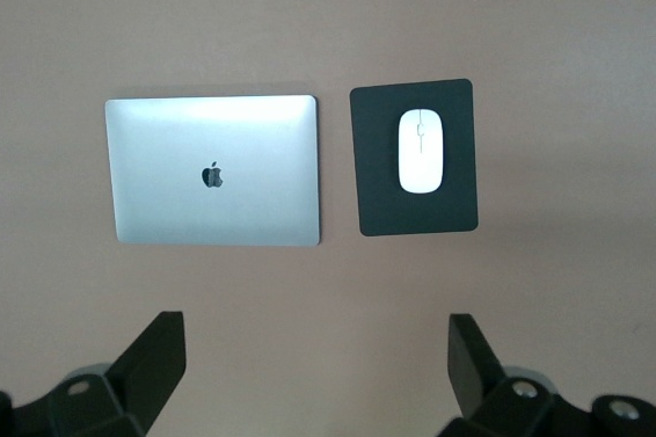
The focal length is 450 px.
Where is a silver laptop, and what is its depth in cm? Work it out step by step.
Location: (210, 170)
Edge pixels: (111, 174), (316, 169)
Apparent size = sqrt((316 - 111)^2 + (174 - 169)^2) = 205 px
Physical size ≈ 30.5 cm
Depth = focal length * physical size / apparent size = 450 * 30.5 / 205 = 67.0 cm
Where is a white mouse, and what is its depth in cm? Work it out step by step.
Location: (422, 133)
Edge pixels: (421, 109), (421, 192)
Apparent size = 192 - 109 = 83 px
Physical size ≈ 11.2 cm
Depth = focal length * physical size / apparent size = 450 * 11.2 / 83 = 60.7 cm
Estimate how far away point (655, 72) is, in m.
0.578
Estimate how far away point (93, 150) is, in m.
0.659
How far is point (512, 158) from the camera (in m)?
0.610
